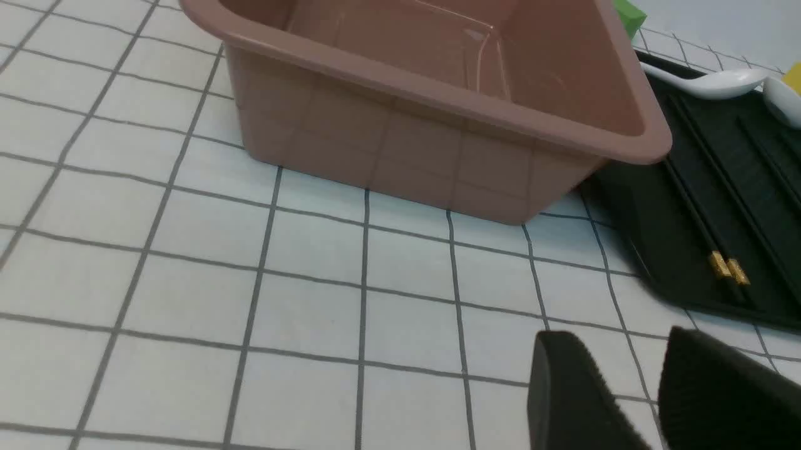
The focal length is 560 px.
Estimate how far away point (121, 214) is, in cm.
25.2
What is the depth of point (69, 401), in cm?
19.4
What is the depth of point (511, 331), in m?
0.274
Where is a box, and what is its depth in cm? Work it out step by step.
Pixel: (438, 162)
Endpoints: (238, 112), (662, 112)
Size in the image = 662 - 238 = 424 px
Physical size: about 20.7 cm
Depth = focal length * physical size / size in the image = 560 * 20.7 / 424 = 27.3 cm
